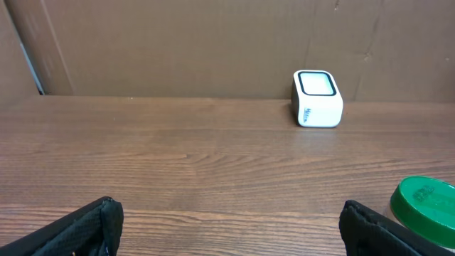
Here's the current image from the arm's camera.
### Pulled directly away from the camera, would the white barcode scanner lead the way ahead of the ridged green plastic lid?
a) yes b) no
a

### In an image editor, if I drag the gripper horizontally until it overlaps the ridged green plastic lid, which direction, right or left, do I drag?
a) left b) right
b

### If the camera panned right, would the ridged green plastic lid's distance from the centre of the view grow?
a) no b) yes
a

### If the photo is rotated 90 degrees clockwise, which ends up farther right: the ridged green plastic lid or the white barcode scanner?
a) the white barcode scanner b) the ridged green plastic lid
a

### If a portrait-mode effect kept the foreground crisp and blurred the background, which of the ridged green plastic lid or the white barcode scanner would end up sharper?
a) the white barcode scanner b) the ridged green plastic lid
b

